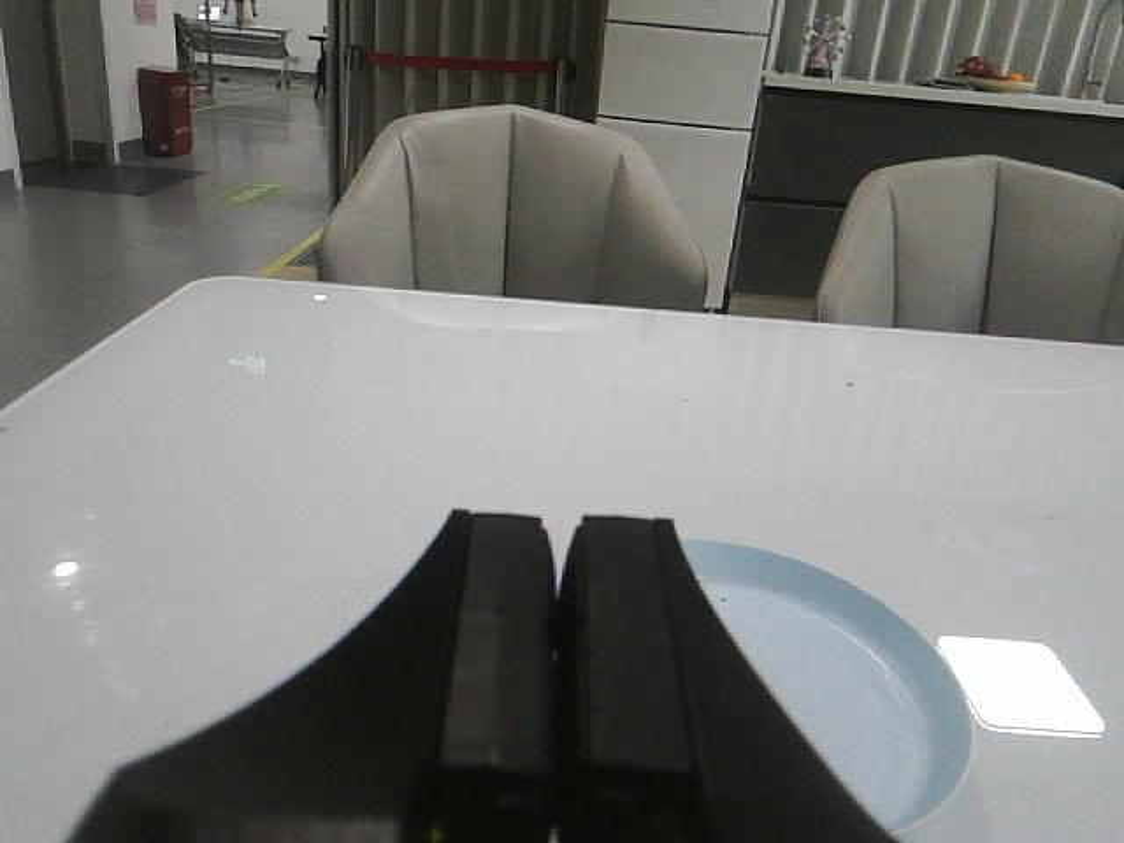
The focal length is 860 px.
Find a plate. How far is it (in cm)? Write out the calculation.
Location: (864, 685)
Opposite edges: (758, 549), (951, 795)
Apparent size = √((951 - 758)² + (795 - 549)²) = 313 px
Real size ≈ 15.1 cm
Distance from the camera = focal length · real size / apparent size = 860 · 15.1 / 313 = 41.5 cm
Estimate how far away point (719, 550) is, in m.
0.46
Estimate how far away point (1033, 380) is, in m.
0.78
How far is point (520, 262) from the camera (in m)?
1.15
